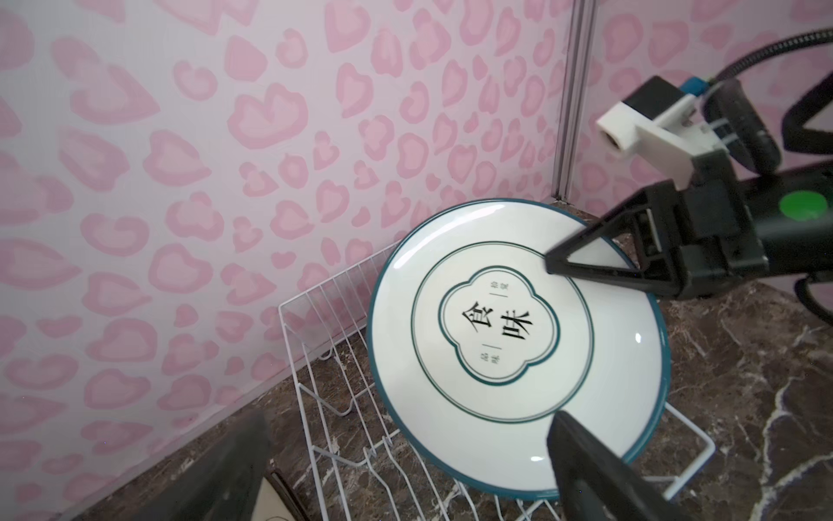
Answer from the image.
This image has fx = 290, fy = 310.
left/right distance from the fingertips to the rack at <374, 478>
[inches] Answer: Left 1.7 in.
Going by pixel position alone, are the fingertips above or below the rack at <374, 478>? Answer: Above.
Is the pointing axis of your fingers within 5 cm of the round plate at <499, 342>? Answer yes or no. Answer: No.
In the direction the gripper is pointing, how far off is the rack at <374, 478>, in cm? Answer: 16.1 cm.
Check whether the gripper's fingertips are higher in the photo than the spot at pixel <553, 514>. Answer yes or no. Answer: Yes.
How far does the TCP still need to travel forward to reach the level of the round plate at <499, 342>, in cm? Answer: 10.5 cm.
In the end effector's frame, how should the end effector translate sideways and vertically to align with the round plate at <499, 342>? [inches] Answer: Right 2.7 in, down 2.4 in.
